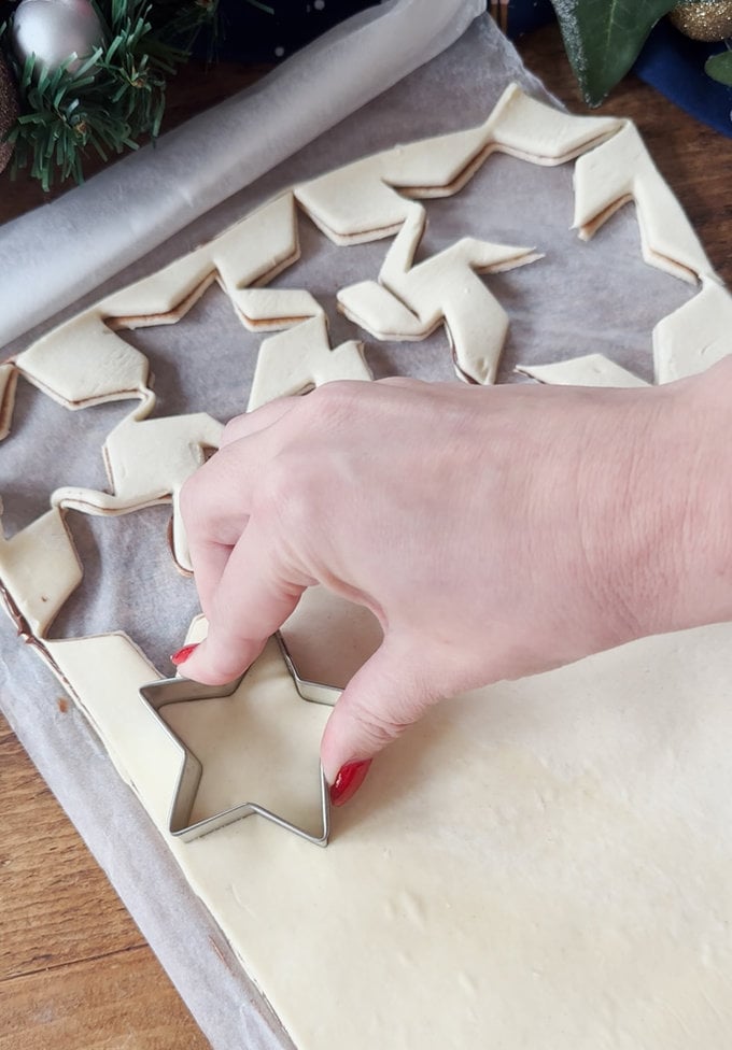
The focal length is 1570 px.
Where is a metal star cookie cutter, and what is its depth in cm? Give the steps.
Location: (196, 769)
Endpoints: (189, 679), (314, 845)
Size in the image = √((314 - 189)² + (845 - 679)²) = 208 px
Physical size ≈ 5.0 cm
Distance = focal length × physical size / size in the image = 1570 × 5.0 / 208 = 37.7 cm
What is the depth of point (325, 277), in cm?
46.9
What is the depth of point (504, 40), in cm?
50.9
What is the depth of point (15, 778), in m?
0.407
